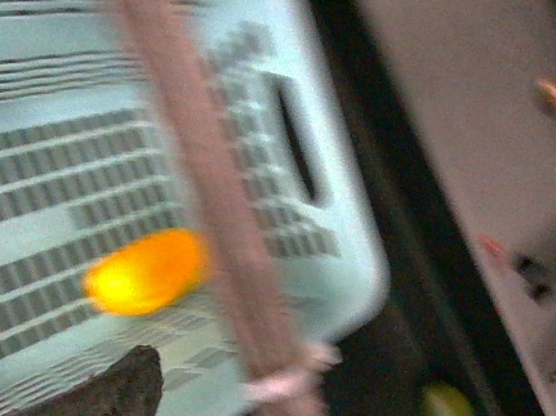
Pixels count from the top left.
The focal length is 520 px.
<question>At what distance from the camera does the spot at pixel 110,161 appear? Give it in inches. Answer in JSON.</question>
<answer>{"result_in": 18.0}</answer>
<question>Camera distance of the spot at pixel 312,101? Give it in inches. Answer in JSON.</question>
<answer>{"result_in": 15.8}</answer>
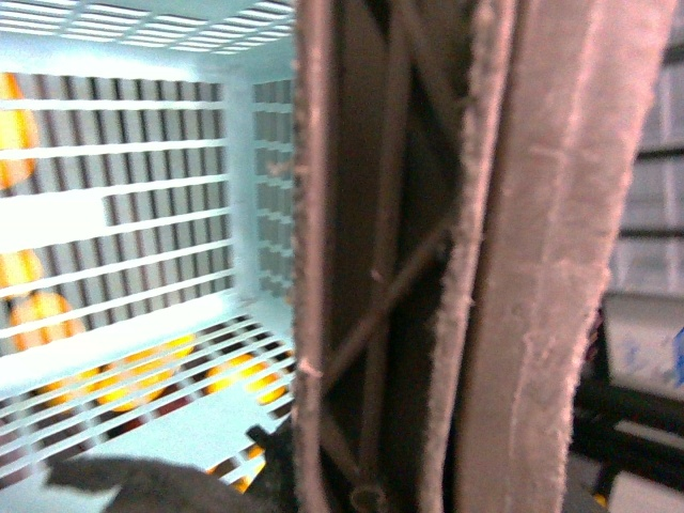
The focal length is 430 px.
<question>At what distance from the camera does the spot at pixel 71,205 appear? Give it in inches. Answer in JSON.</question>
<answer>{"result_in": 10.9}</answer>
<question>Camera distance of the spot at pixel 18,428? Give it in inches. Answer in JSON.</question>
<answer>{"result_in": 10.1}</answer>
